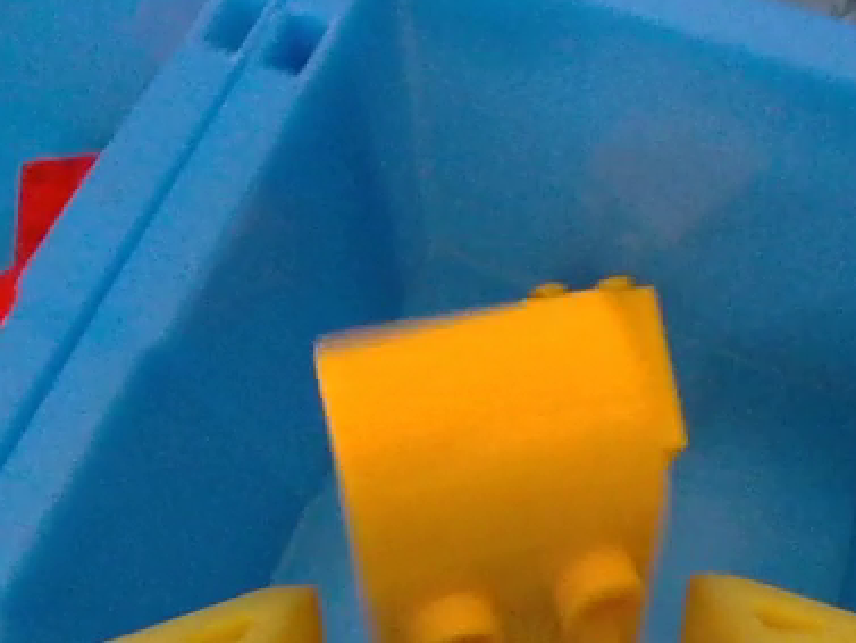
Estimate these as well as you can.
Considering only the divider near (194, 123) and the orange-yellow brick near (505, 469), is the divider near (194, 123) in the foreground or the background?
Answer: the background
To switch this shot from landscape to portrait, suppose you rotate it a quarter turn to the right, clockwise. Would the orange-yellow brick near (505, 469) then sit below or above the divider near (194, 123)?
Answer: below
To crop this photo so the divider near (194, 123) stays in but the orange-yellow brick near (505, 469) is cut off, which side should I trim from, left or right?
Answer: right
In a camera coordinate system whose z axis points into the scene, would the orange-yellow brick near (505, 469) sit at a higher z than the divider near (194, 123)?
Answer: no
